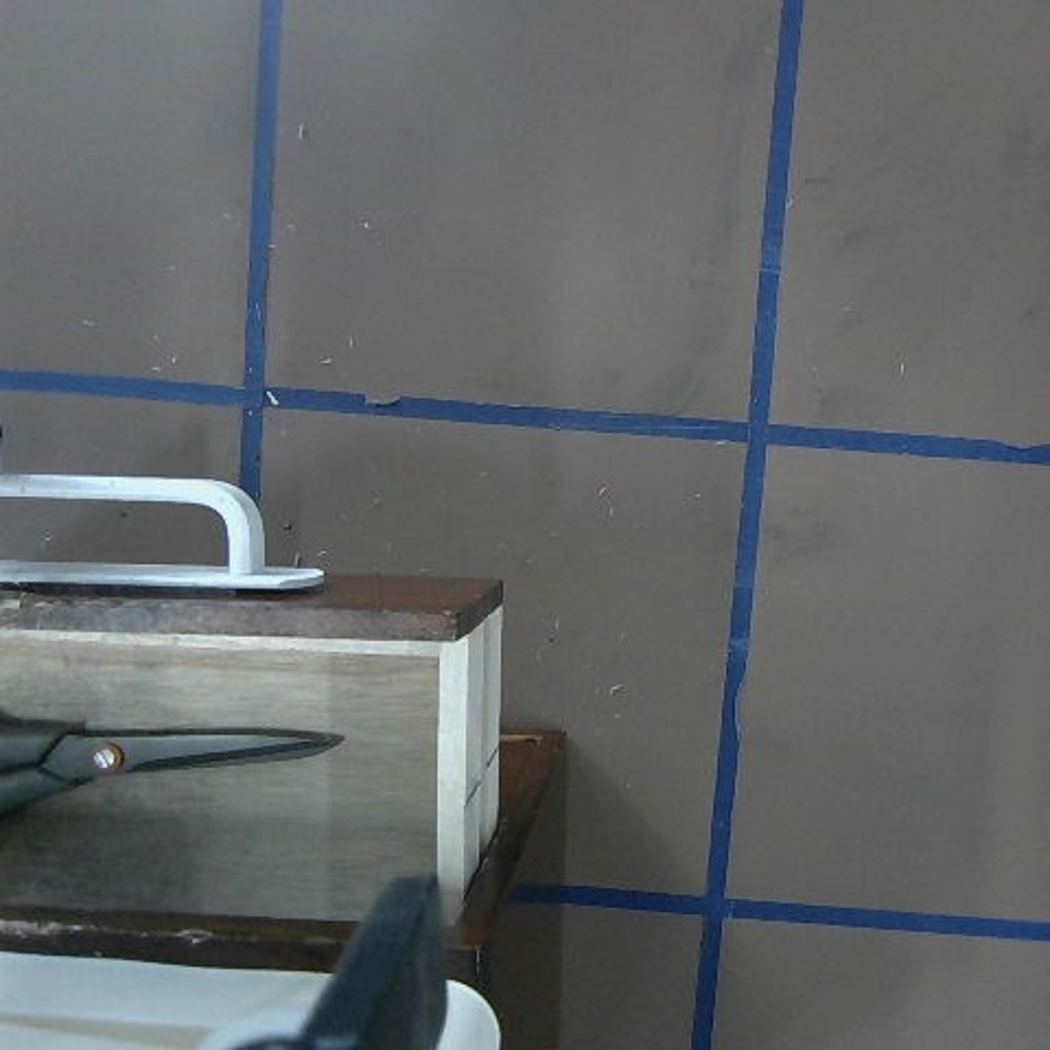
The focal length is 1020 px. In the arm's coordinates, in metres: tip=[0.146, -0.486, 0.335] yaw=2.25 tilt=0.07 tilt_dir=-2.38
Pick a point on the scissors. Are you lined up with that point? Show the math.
Scissors: pixel (20, 760)
Going straight down, the gripper lands at: (704, 623)
Gap right in the image ≈ -0.250 m
Gap up in the image ≈ -0.026 m
Image right, in the arm's axes = (cos(yaw), sin(yaw)) = (cos(2.25), sin(2.25)) = (-0.628, 0.778)
Image up, in the arm's axes = (-sin(yaw), cos(yaw)) = (-0.778, -0.628)
Move = gap right × image right + gap up × image up = -0.250 × (-0.628, 0.778) + (-0.026) × (-0.778, -0.628) = (0.177, -0.178) m
Target = tip + move = (0.146, -0.486) + (0.177, -0.178) = (0.323, -0.664) m
Distance to move = √(0.177² + (-0.178)²) = 0.251 m
Lined up (within 0.02 m)? 0.251 ≥ 0.02, so no
